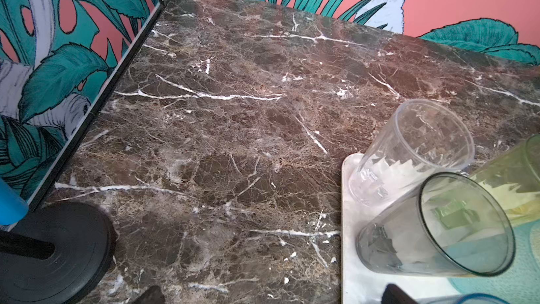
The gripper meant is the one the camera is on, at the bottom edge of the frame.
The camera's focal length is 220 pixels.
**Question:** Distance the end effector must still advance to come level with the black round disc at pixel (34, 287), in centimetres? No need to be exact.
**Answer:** about 9 centimetres

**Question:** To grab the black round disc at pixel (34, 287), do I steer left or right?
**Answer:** left

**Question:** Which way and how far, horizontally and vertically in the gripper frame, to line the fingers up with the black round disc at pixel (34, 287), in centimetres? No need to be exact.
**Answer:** left: 25 centimetres, then down: 12 centimetres

